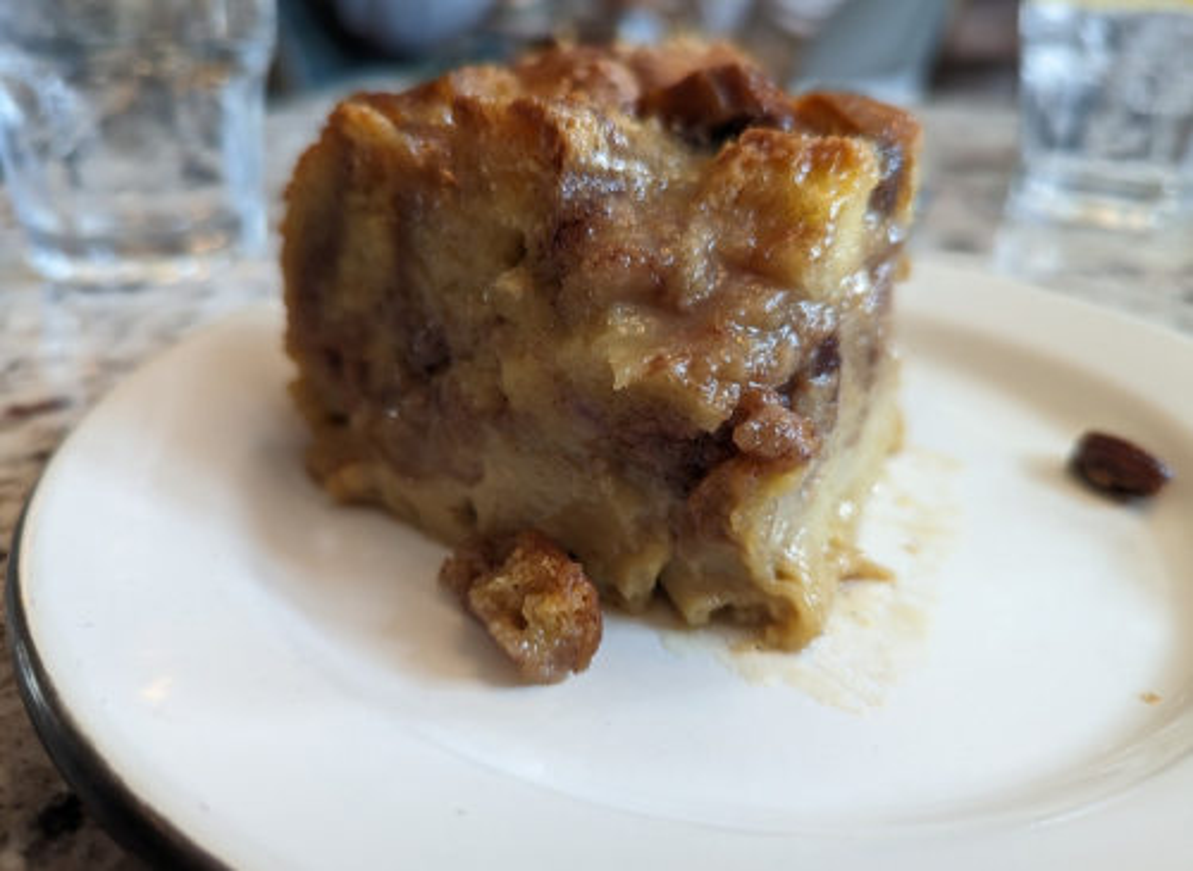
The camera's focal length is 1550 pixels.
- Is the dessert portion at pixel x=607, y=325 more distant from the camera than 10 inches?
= No
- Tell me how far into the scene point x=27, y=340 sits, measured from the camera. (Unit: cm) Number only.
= 29.8
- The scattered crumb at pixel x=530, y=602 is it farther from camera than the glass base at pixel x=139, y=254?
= No
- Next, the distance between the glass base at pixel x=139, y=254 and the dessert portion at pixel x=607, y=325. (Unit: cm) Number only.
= 16.4
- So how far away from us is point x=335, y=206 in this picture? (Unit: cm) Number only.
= 23.7
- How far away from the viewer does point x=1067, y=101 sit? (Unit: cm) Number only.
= 40.8
